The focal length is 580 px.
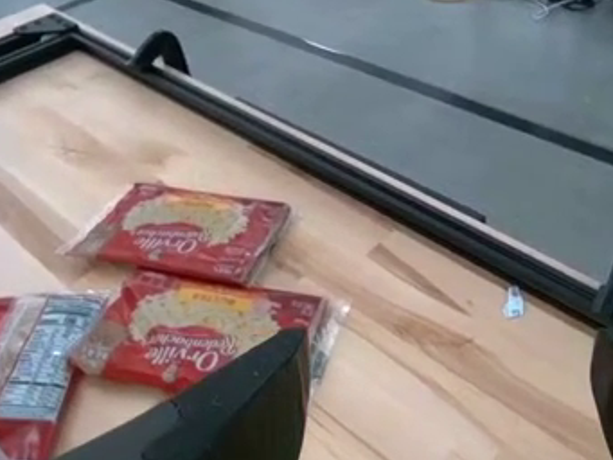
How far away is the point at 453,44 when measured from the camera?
8.689ft

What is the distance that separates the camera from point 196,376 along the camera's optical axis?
1.417 ft

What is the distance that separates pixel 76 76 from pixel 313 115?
1562 millimetres

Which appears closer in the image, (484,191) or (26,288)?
(26,288)

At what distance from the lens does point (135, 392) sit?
0.439 metres

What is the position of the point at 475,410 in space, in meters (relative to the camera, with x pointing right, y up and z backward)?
(0.118, -0.126, -0.393)

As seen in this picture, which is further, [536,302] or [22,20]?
[22,20]

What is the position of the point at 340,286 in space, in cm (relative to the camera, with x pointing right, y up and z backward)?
(3.0, -4.8, -49.4)

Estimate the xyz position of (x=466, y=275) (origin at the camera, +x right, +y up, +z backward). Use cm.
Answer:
(13.6, -3.9, -48.3)

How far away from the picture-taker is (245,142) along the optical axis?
2.178 ft

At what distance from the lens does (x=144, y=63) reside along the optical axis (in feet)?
2.584

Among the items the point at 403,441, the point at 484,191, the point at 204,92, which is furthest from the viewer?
the point at 484,191

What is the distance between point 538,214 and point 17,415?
1659 mm

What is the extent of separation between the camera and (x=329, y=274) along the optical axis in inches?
19.94

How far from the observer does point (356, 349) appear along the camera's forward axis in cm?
44.5

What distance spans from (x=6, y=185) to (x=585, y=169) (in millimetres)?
1786

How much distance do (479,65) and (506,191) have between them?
2.763 ft

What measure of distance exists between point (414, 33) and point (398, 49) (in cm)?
17.5

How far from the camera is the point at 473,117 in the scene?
2203 mm

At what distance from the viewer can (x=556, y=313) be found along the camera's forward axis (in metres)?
0.440

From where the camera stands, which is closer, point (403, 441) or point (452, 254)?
point (403, 441)

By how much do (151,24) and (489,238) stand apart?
294.5 cm

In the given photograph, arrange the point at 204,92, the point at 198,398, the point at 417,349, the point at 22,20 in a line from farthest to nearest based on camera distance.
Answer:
the point at 22,20, the point at 204,92, the point at 417,349, the point at 198,398
